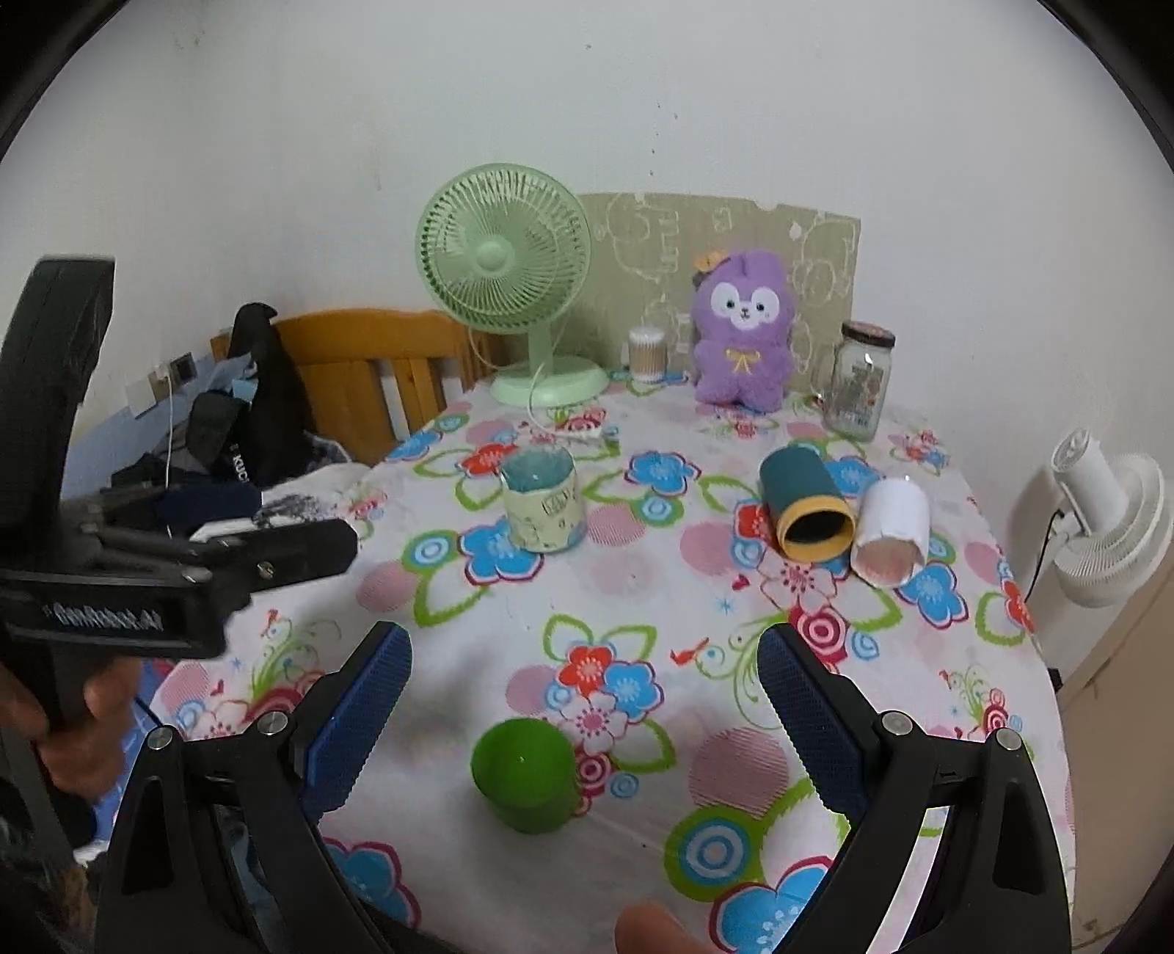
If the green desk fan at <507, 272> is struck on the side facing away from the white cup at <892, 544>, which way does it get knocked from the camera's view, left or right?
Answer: Right.
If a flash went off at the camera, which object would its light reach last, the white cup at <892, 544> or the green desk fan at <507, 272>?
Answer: The green desk fan.
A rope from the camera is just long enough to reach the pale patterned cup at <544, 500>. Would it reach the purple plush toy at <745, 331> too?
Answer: No.
